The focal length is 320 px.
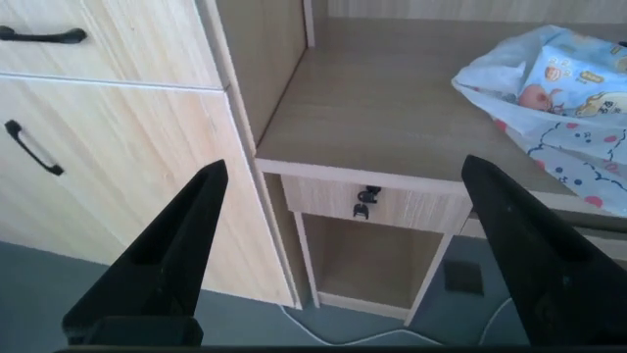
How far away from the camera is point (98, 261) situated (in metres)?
0.947

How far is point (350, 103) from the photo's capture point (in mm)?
512

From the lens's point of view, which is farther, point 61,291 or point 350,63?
point 61,291

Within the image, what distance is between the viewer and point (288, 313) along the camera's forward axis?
0.949 m

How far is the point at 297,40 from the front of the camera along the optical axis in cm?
56.5

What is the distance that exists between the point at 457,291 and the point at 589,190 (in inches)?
26.85

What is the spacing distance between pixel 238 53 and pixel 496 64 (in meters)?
0.345

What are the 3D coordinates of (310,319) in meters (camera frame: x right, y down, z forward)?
(-0.017, 0.397, 0.940)

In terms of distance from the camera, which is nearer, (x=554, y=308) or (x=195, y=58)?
(x=554, y=308)

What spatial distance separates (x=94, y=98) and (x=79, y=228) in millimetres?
507

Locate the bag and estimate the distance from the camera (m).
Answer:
(558, 89), 0.409 m

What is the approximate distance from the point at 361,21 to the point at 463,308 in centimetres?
82.4

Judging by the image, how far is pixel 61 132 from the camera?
499 mm

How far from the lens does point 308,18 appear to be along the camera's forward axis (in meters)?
0.582

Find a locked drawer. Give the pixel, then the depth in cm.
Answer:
(362, 201), 46.3 cm

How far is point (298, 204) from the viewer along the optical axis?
53.5cm

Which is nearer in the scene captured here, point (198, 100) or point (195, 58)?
point (195, 58)

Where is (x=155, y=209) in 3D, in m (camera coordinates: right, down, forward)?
(-0.313, 0.050, 0.621)

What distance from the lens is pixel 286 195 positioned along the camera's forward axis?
523 mm
